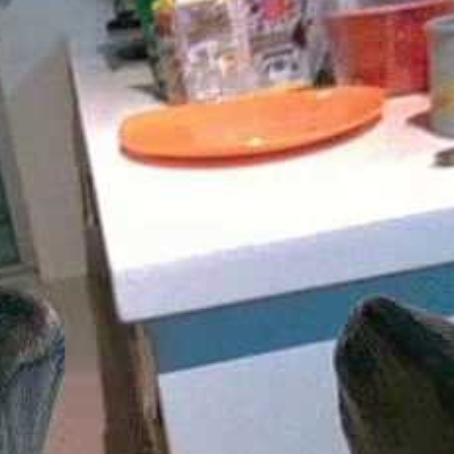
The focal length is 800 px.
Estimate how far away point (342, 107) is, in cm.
67.5
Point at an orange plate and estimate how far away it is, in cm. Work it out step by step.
Position in the image: (270, 122)
Edges: (120, 144), (381, 106)
Size in pixels = √((381 − 120)² + (144 − 106)²) = 264 px
True size ≈ 21.3 cm
Distance = focal length × true size ÷ size in pixels = 800 × 21.3 ÷ 264 = 64.5 cm
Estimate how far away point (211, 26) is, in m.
0.801
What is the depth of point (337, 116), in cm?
65.7
